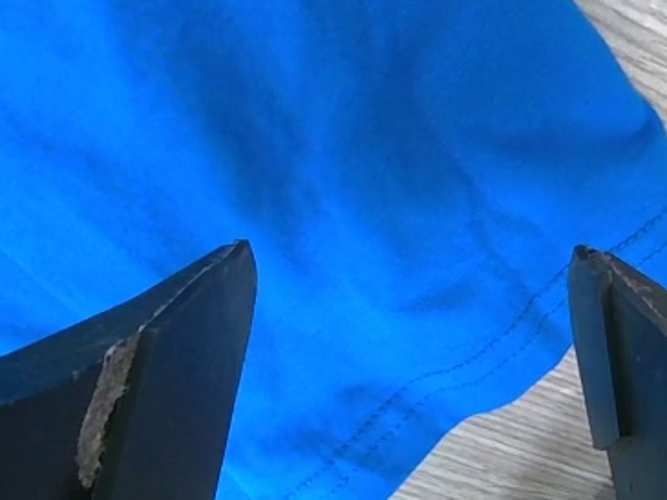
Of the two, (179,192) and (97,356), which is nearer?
(97,356)

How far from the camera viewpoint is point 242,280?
14.4 centimetres

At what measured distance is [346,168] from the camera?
0.538 feet

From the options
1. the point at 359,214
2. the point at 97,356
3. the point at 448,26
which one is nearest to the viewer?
the point at 97,356

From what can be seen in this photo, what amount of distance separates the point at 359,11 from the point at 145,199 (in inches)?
2.66

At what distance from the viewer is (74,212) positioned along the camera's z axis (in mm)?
179

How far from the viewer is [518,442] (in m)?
0.230

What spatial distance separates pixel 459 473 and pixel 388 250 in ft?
0.330

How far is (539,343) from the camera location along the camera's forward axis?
0.189 meters

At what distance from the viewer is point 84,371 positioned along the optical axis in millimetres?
86

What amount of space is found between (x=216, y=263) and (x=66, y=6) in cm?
6.4

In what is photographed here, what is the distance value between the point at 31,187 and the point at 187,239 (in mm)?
37

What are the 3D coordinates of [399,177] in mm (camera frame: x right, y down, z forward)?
(15, -17, 165)

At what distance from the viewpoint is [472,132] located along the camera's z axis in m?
0.160

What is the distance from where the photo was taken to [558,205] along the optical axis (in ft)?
0.545

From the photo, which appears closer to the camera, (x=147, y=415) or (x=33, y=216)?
(x=147, y=415)

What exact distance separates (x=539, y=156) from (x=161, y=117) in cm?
8.6

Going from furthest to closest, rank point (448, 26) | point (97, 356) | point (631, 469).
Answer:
point (448, 26) > point (631, 469) > point (97, 356)

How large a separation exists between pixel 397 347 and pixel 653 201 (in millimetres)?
76

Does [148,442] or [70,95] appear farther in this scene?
[70,95]

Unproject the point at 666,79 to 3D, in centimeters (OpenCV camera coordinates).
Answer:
(8.1, -4.1, 16.2)

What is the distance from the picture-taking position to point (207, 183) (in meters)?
0.170

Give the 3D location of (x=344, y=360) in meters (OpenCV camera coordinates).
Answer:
(0.003, 0.029, 0.197)
